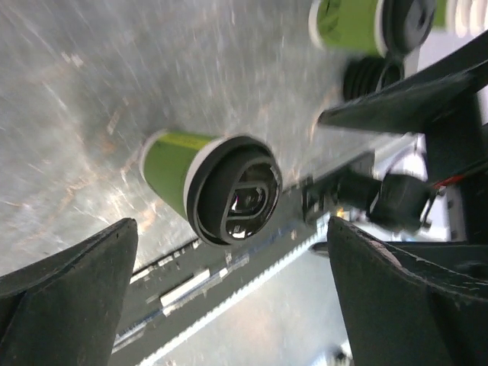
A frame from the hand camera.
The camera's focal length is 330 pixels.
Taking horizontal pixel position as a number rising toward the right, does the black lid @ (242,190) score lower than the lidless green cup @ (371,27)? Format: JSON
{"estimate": "yes"}
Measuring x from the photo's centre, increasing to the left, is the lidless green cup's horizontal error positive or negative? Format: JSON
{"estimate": "negative"}
